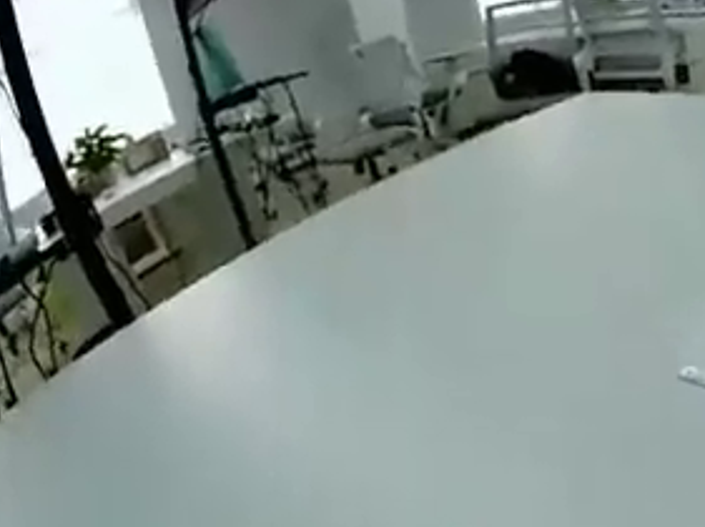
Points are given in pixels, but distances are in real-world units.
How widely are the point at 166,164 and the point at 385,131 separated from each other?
4.164ft

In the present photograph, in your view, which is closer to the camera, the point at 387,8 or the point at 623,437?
the point at 623,437

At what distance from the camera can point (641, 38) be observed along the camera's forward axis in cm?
219.2

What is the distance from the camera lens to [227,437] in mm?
281

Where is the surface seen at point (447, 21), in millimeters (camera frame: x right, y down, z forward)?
(697, -2052, 4125)

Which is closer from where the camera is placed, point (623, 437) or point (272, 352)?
point (623, 437)

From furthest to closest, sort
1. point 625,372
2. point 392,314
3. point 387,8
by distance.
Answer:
point 387,8
point 392,314
point 625,372

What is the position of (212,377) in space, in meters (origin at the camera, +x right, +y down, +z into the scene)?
(-0.098, 0.074, 0.351)

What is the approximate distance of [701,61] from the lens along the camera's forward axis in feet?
6.520

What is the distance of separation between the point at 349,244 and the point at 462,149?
27.8cm

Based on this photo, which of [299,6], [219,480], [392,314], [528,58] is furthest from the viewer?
[299,6]

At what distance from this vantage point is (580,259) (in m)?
0.322

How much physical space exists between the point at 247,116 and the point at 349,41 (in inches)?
117.42

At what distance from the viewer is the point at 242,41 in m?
4.371

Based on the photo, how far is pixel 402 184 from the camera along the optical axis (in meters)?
0.615

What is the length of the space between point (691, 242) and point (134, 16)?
194.72 inches

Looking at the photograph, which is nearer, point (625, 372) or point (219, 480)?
point (625, 372)

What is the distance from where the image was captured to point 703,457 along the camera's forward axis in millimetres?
156

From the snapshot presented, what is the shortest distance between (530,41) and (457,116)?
0.935 metres

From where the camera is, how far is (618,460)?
0.174 metres

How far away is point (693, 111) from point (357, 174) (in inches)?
103.61

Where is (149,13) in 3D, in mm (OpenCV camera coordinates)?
(-1911, -2230, 4173)

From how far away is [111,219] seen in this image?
183.8 cm
